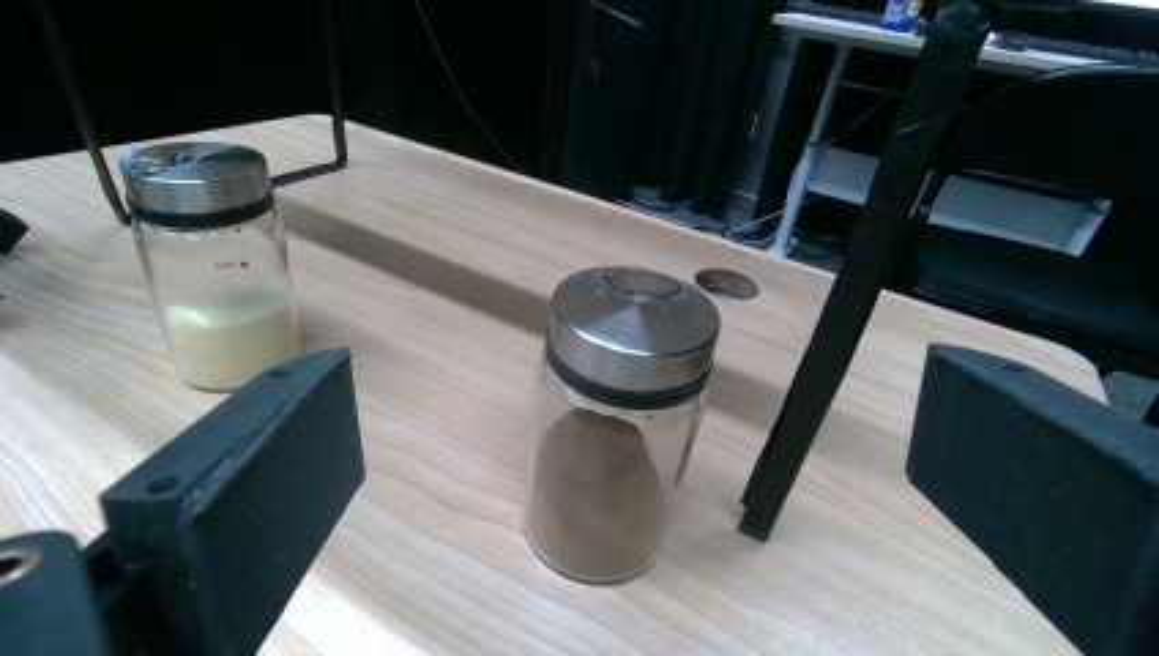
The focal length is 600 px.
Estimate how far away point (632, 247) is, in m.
0.48
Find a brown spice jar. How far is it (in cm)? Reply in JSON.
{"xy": [627, 419], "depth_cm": 18.4}
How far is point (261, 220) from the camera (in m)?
0.25
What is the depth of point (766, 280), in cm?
45.4
